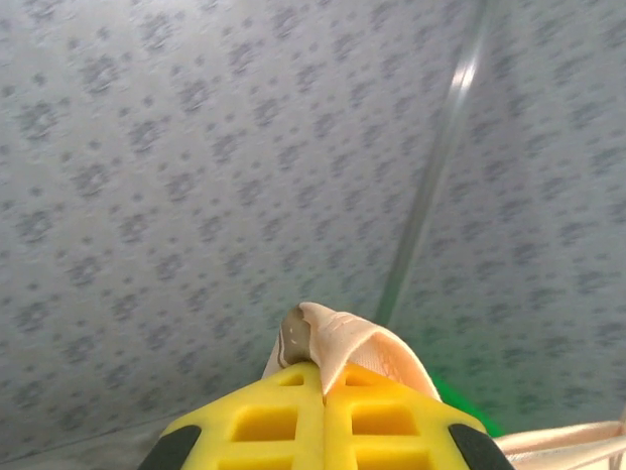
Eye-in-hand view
additional distance the spot at pixel x=428, y=361 beyond the spot at pixel x=169, y=242: 30.0 centimeters
additional distance the spot at pixel x=449, y=163 beyond the spot at pixel x=41, y=457: 27.5 centimeters
additional distance the spot at pixel x=347, y=295 beyond the spot at pixel x=237, y=29: 36.0 centimeters
the spot at pixel x=397, y=46 observed depth: 70.9 centimeters
